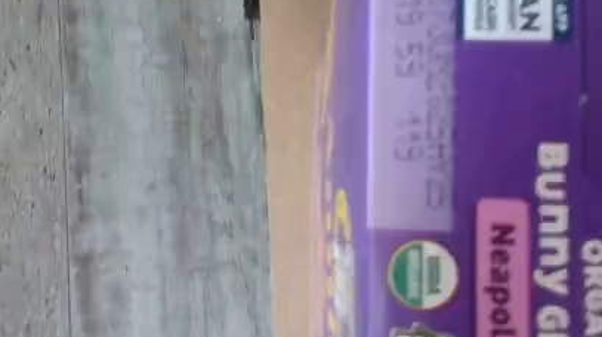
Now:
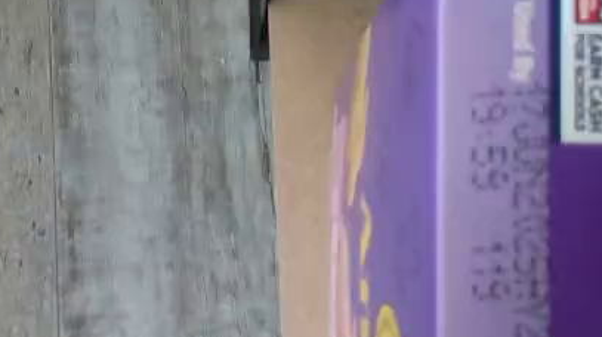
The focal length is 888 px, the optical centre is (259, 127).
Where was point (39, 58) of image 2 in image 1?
[48, 16]
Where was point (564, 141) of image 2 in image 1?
[466, 38]
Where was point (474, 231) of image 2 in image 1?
[396, 108]
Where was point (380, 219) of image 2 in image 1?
[339, 122]
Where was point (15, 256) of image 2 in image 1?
[28, 198]
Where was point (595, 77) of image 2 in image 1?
out of view
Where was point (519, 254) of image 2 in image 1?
[431, 126]
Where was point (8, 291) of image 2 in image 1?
[21, 231]
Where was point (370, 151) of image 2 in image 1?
[334, 72]
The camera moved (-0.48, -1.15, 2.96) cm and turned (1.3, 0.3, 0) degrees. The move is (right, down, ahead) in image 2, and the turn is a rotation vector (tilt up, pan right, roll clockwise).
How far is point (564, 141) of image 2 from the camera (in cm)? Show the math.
Same point in image 1: (466, 38)
Lens distortion: small
Corrected for the turn = (466, 38) rotated by (-1.3, -0.3, 0) degrees = (461, 58)
Parallax in x = 461 − 564 = -103 px
Pixels from centre = 461 − 259 = 202 px
Depth = (focal length × move right − pixels from centre × move ahead) ÷ parallax = (888 × (-0.48) − 202 × 2.96) ÷ (-103) = (-426.24 − 597.92) ÷ (-103) = -1024.16 ÷ (-103) = 9.9 cm
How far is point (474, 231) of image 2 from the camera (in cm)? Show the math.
Same point in image 1: (396, 108)
Lens distortion: small
Corrected for the turn = (396, 108) rotated by (-1.3, -0.3, 0) degrees = (391, 128)
Parallax in y = 128 − 231 = -103 px
Pixels from centre = 128 − 127 = 1 px
Depth = (focal length × move down − pixels from centre × move ahead) ÷ parallax = (888 × (-1.15) − 1 × 2.96) ÷ (-103) = (-1021.2 − 2.96) ÷ (-103) = -1024.16 ÷ (-103) = 9.9 cm
